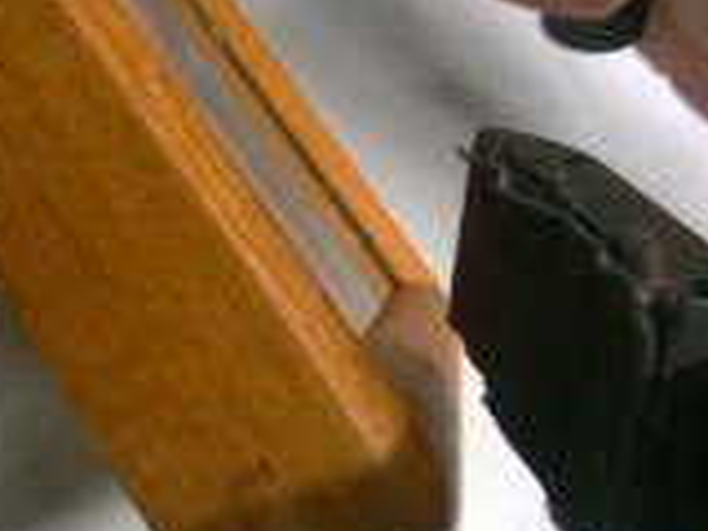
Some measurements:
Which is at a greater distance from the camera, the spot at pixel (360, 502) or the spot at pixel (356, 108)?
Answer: the spot at pixel (356, 108)
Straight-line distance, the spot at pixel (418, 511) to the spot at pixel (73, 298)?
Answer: 3.2 centimeters
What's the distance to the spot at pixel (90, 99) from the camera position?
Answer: 7.5 centimeters
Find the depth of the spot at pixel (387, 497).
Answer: 8.2 centimeters
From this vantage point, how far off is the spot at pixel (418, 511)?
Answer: 8.1 centimeters
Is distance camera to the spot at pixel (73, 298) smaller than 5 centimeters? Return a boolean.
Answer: false
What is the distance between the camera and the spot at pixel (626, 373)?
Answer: 8.2 centimeters
